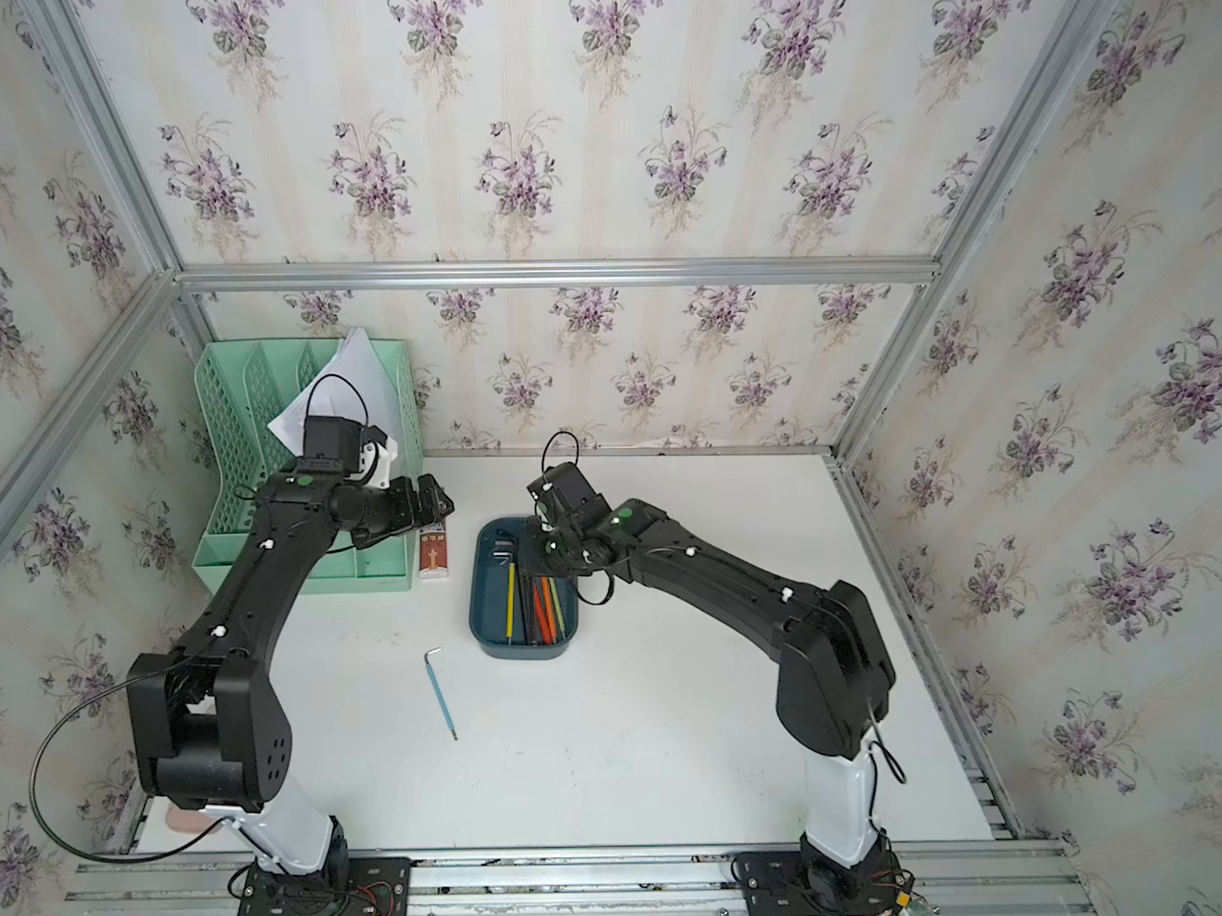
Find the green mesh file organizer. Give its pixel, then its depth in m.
(242, 384), 0.975 m
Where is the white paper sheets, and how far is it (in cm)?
(352, 384), 75.5 cm
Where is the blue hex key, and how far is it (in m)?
(434, 685), 0.924 m
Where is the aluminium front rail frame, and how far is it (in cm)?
(691, 896), 74.5 cm
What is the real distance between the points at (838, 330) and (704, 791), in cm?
80.0
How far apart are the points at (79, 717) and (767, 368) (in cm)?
111.9
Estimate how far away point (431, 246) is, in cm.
95.9
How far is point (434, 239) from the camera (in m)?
0.955
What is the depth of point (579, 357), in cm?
112.1
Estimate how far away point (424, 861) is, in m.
0.778
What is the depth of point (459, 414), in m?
1.210
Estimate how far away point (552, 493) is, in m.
0.704
